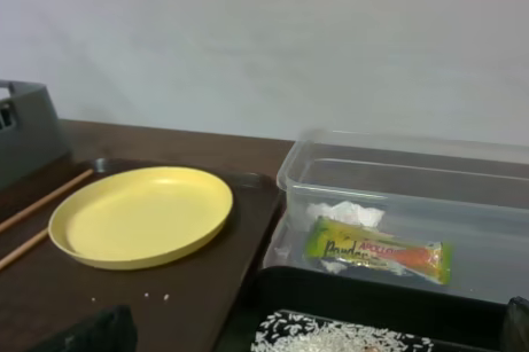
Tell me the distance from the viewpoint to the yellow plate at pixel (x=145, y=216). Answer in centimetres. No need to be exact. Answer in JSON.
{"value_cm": 42}
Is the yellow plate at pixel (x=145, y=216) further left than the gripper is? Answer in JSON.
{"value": true}
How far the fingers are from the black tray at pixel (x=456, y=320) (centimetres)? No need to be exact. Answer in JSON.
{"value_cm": 22}
